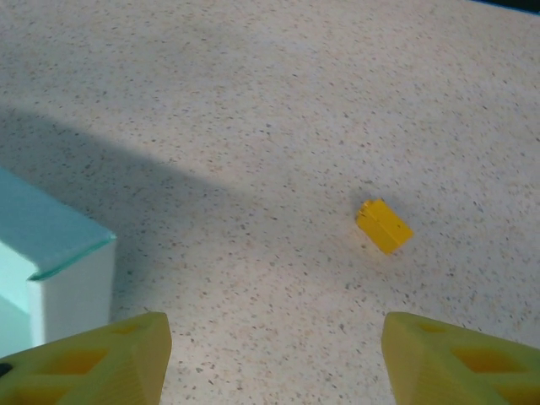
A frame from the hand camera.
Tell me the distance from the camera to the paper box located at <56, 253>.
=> 0.135 meters
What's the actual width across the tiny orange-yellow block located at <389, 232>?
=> 0.041 meters
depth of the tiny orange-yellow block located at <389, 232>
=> 0.250 meters
